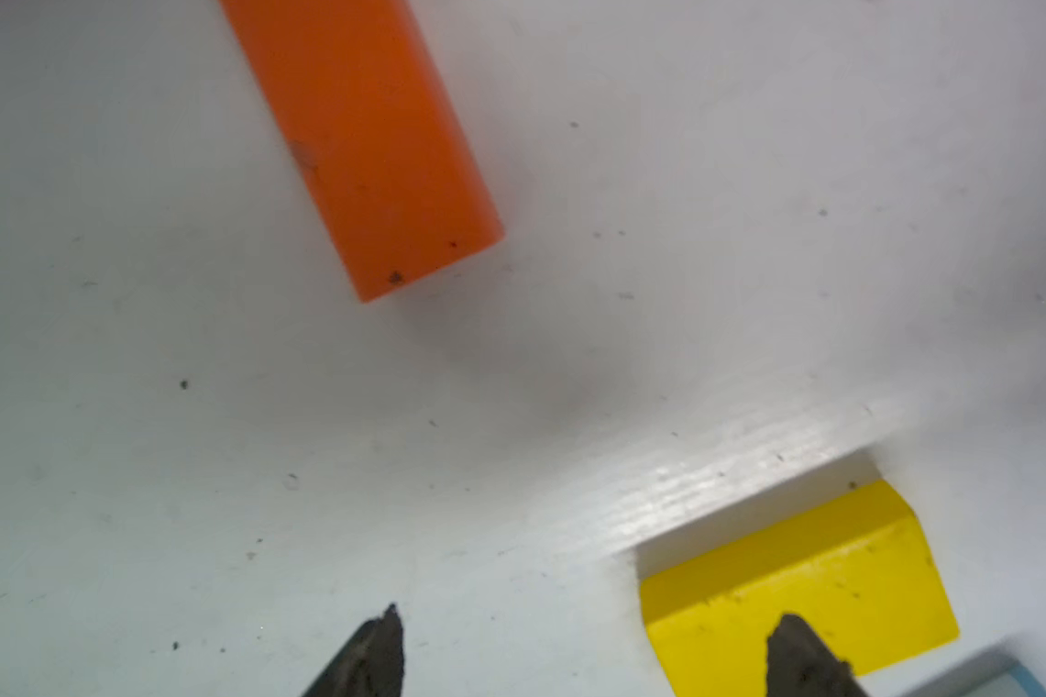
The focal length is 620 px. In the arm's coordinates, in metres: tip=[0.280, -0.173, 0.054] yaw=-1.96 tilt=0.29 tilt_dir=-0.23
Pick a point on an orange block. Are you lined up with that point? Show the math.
Orange block: pixel (355, 109)
Where the gripper would land: (597, 495)
Gap right in the picture ≈ -0.044 m
Gap up in the picture ≈ 0.078 m
Picture right, in the arm's axes = (cos(yaw), sin(yaw)) = (cos(-1.96), sin(-1.96)) = (-0.379, -0.925)
Picture up, in the arm's axes = (-sin(yaw), cos(yaw)) = (0.925, -0.379)
Move = gap right × picture right + gap up × picture up = -0.044 × (-0.379, -0.925) + 0.078 × (0.925, -0.379) = (0.089, 0.011) m
Target = tip + move = (0.280, -0.173) + (0.089, 0.011) = (0.369, -0.162) m
Distance to move = √(0.089² + 0.011²) = 0.090 m
Lined up (within 0.02 m)? 0.090 ≥ 0.02, so no
